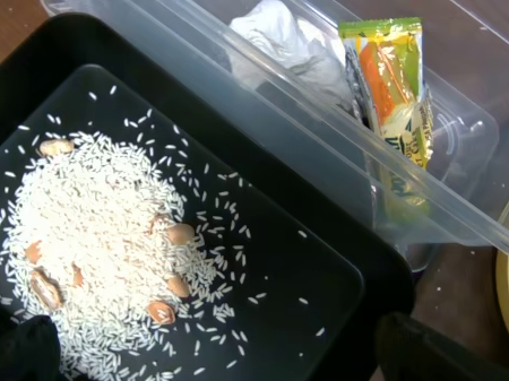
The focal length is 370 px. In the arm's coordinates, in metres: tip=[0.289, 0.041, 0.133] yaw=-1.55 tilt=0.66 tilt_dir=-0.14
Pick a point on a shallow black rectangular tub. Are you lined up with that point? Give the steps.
Shallow black rectangular tub: pixel (364, 289)
Going straight down, the gripper lands at: (184, 300)
Error right in the image ≈ 0.118 m
Error up in the image ≈ 0.007 m
Image right, in the arm's axes = (cos(yaw), sin(yaw)) = (cos(-1.55), sin(-1.55)) = (0.021, -1.000)
Image up, in the arm's axes = (-sin(yaw), cos(yaw)) = (1.000, 0.021)
Move = error right · image right + error up · image up = 0.118 · (0.021, -1.000) + 0.007 · (1.000, 0.021) = (0.009, -0.118) m
Target = tip + move = (0.289, 0.041) + (0.009, -0.118) = (0.298, -0.077) m
Distance to move = √(0.009² + (-0.118)²) = 0.118 m
Lined up (within 0.02 m)? 0.118 ≥ 0.02, so no
